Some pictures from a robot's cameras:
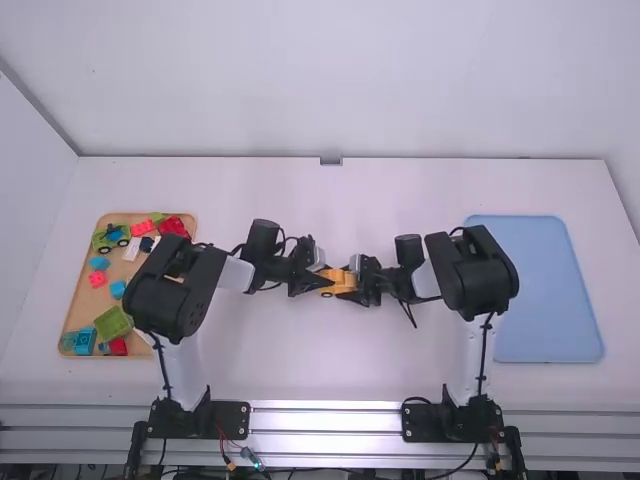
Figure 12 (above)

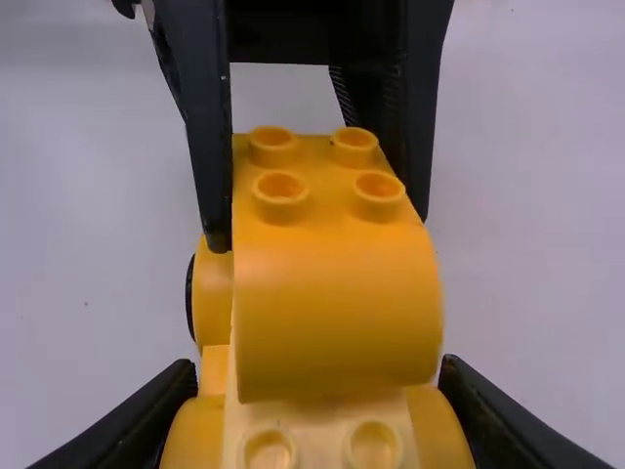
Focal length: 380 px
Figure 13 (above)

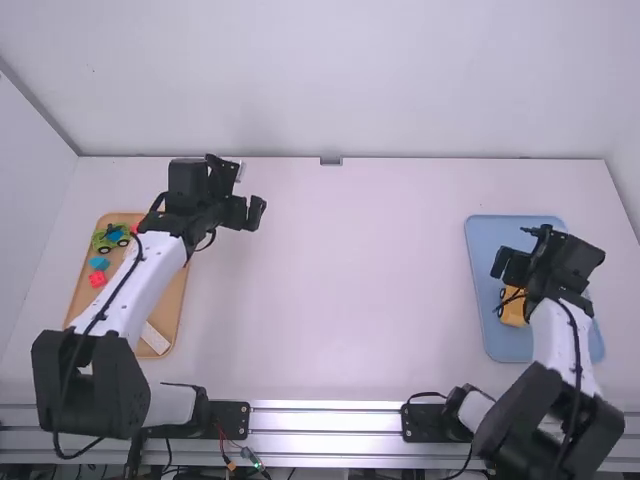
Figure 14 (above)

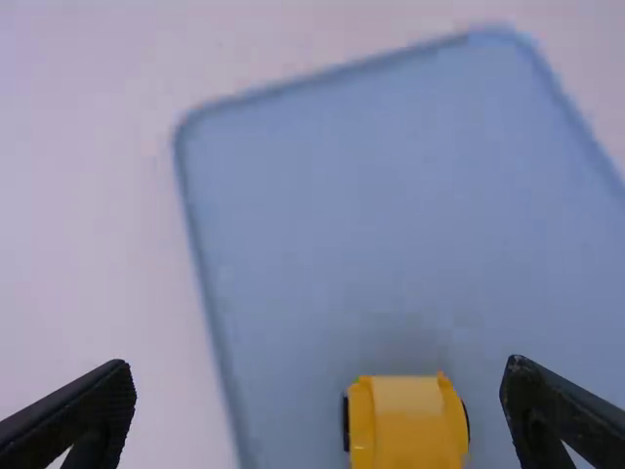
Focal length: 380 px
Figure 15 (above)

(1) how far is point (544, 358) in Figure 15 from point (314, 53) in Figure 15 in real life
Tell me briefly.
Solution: About 261 mm apart.
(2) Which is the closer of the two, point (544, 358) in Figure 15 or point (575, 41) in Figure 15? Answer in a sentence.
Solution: That would be point (544, 358) in Figure 15.
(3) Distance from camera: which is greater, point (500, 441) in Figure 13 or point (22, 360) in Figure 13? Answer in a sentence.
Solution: The more distant is point (22, 360) in Figure 13.
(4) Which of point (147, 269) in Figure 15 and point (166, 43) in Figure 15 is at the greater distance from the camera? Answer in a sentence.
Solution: I think point (166, 43) in Figure 15.
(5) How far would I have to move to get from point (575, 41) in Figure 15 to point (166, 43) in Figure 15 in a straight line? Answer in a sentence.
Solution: It's about 317 mm.
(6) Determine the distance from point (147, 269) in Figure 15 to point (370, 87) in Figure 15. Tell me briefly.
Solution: approx 200 mm
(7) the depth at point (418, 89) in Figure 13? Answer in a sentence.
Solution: Point (418, 89) in Figure 13 sits about 73 mm away.
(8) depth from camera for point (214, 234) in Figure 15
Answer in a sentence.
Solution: It's about 249 mm away.
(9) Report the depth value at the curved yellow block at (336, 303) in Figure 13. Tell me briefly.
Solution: 54 mm.
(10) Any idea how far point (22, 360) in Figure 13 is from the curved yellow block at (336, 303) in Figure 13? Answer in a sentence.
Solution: That's roughly 110 mm.
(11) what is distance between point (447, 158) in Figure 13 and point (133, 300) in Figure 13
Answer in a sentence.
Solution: They're about 151 mm apart.
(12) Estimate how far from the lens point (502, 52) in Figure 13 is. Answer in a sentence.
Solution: That's 282 mm.
